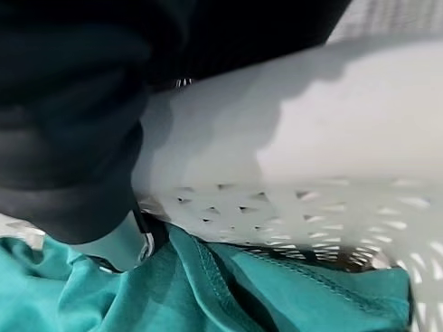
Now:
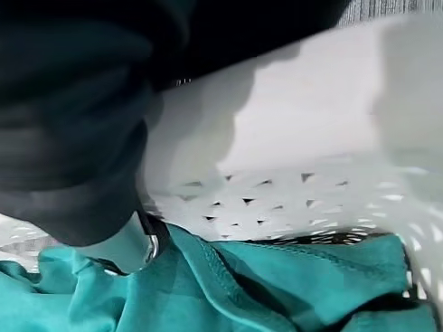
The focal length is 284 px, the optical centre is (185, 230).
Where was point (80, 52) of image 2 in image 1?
on the gripper
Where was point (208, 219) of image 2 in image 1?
moved
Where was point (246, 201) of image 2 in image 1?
moved
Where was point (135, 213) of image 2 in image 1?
on the gripper
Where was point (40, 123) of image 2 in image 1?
on the gripper
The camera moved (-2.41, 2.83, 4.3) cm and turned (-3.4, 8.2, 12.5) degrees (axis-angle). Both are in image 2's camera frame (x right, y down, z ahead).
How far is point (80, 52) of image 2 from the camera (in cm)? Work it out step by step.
Same point in image 1: it moves with the camera, so can't triangulate
Depth ≈ 4.6 cm
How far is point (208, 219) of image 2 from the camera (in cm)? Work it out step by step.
Same point in image 1: it moved, so can't triangulate
Depth ≈ 10.8 cm
